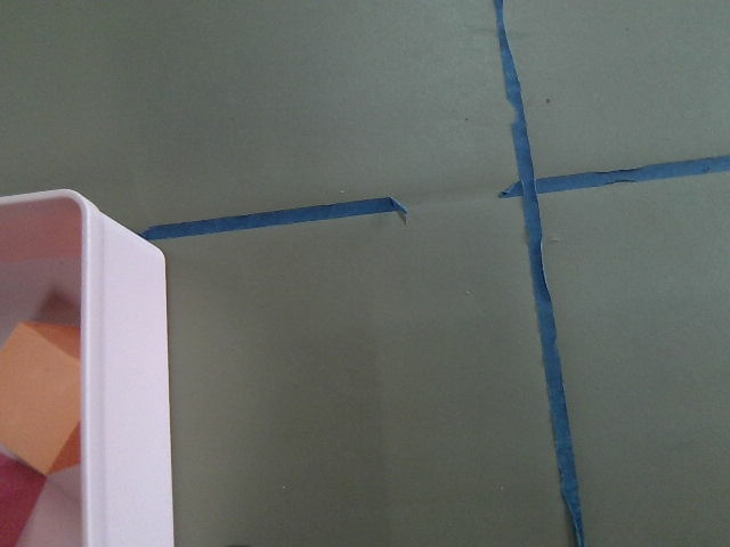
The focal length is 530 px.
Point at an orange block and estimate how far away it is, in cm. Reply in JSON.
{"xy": [39, 356], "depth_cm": 29.4}
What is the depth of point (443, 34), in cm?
36.8
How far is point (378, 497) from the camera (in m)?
0.329
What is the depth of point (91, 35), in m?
0.392
